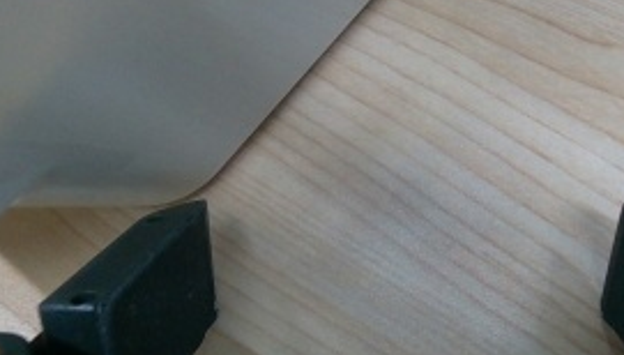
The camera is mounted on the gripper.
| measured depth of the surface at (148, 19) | 78mm |
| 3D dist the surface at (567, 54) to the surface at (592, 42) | 9mm |
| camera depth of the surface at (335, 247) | 106mm |
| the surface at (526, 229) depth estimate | 105mm |
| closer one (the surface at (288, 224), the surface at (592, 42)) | the surface at (288, 224) |
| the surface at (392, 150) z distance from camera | 118mm |
